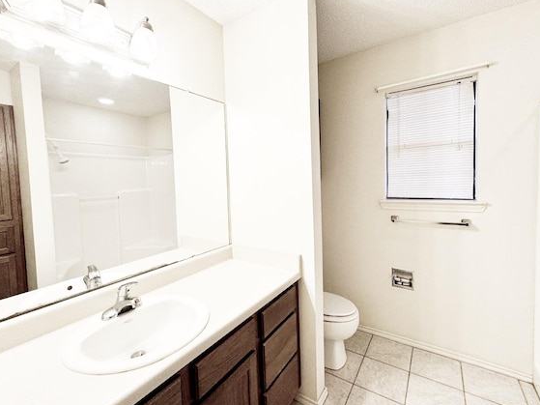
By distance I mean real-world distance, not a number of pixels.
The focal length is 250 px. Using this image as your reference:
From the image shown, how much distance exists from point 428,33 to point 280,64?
1.23m

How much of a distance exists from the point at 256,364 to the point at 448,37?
2.39 meters

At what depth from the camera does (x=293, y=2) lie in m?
1.34

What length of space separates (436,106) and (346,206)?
1021 mm

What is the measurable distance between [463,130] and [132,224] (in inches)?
87.8

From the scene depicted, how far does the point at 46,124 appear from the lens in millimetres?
994

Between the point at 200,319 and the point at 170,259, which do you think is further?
the point at 170,259

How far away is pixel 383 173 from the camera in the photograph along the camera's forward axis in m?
2.01

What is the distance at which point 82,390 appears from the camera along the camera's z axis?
69 centimetres

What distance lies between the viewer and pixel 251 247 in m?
1.67

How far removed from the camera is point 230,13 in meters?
1.52

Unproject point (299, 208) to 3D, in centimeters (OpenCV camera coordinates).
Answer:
(18, 3, 144)

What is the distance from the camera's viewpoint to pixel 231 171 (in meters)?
1.72

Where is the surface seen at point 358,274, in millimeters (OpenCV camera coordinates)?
(791, 639, 2215)

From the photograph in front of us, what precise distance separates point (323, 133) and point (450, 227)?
4.09 feet

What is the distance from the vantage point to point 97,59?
1104 mm

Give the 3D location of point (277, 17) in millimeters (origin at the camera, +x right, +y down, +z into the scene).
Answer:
(45, -1092, 1402)

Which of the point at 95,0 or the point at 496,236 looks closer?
the point at 95,0

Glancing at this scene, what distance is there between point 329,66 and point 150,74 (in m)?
1.58

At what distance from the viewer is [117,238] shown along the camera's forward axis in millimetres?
1247

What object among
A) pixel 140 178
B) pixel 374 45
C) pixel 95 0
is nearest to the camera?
pixel 95 0

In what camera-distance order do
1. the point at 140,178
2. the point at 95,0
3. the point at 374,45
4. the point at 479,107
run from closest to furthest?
the point at 95,0 < the point at 140,178 < the point at 479,107 < the point at 374,45
